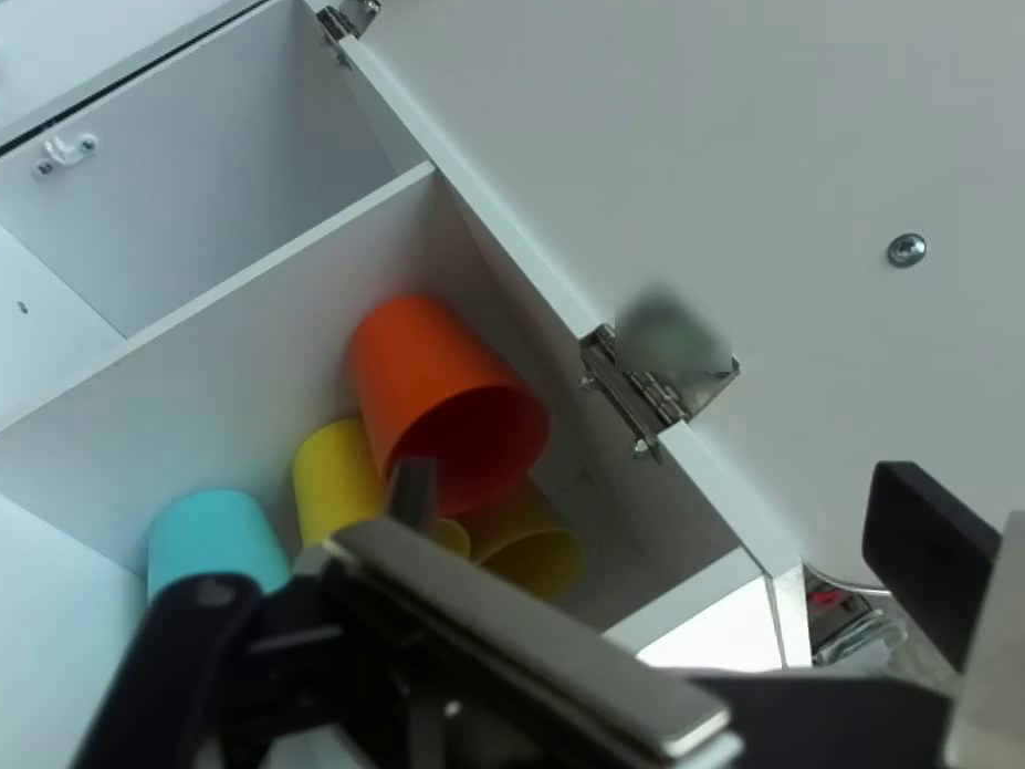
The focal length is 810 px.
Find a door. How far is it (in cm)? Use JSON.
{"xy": [898, 116], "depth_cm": 23.0}
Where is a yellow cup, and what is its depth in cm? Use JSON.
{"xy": [334, 481], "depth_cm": 38.2}
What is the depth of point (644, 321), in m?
0.257
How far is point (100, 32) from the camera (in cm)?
53.4
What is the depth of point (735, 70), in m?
0.272
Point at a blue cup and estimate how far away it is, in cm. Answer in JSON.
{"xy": [218, 537], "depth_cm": 38.3}
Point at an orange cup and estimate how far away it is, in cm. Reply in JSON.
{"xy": [437, 381], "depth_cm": 33.3}
